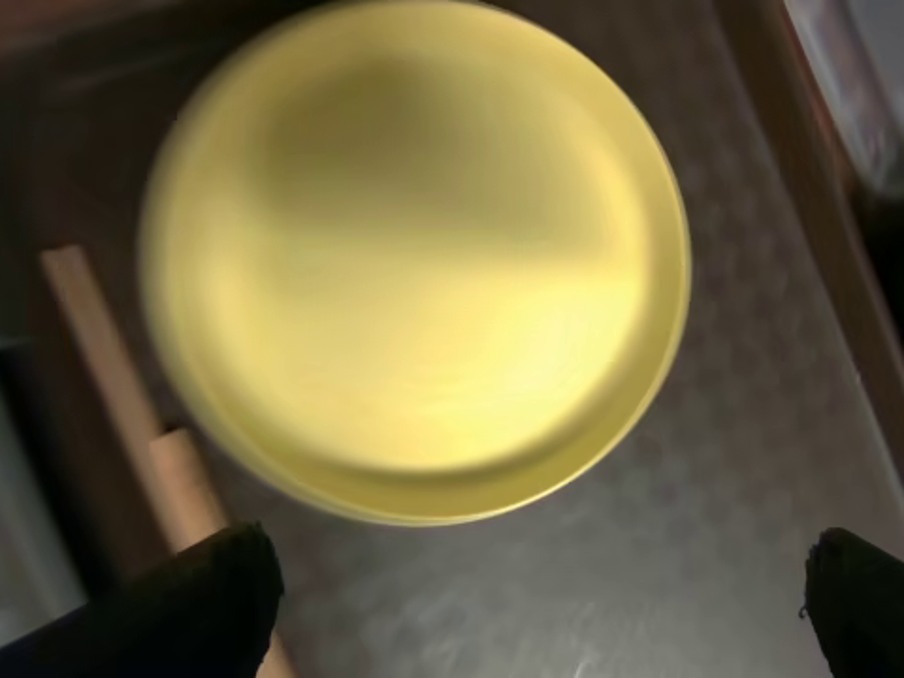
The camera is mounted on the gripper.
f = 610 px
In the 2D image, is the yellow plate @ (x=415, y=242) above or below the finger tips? above
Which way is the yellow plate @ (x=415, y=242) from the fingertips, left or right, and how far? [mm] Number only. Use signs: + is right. -48
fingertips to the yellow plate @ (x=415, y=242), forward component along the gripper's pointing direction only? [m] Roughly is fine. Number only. 0.15
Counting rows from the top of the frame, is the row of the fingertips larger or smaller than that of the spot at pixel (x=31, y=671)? smaller
